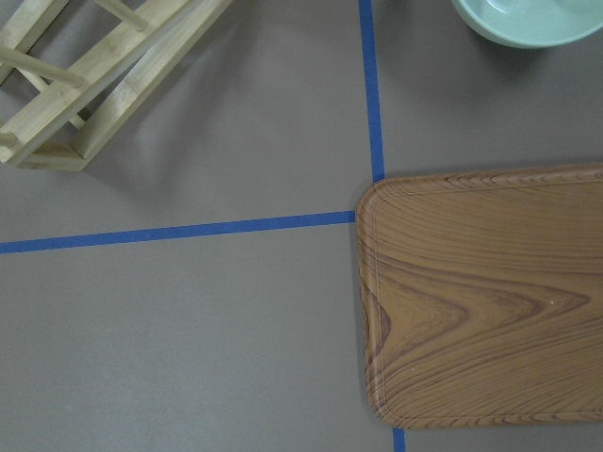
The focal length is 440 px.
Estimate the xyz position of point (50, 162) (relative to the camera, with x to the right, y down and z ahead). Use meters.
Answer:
(-0.190, -0.050, 0.331)

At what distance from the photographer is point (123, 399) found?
41.0 centimetres

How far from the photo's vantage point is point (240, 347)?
1.298 feet

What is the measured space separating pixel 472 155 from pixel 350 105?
0.357ft

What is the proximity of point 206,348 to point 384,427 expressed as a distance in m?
0.175

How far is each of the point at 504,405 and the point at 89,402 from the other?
37.5 cm

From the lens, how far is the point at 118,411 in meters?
0.412

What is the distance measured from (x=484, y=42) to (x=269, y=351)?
316 mm

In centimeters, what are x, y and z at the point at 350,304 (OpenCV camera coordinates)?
(4.2, 6.6, 38.3)

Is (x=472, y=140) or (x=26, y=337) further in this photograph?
(x=26, y=337)

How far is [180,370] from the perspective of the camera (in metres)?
0.403

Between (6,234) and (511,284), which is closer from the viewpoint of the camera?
(511,284)

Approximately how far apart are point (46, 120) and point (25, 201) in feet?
0.461

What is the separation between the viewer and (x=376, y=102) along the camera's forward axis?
36.2cm

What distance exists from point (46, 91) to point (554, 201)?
382mm

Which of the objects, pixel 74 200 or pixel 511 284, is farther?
pixel 74 200

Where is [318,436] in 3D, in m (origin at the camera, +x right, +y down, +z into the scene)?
(0.015, 0.189, 0.398)

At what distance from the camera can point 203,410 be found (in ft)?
1.329

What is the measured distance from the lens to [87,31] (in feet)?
1.228

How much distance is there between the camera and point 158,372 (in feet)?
1.328

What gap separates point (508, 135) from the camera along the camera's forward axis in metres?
0.357
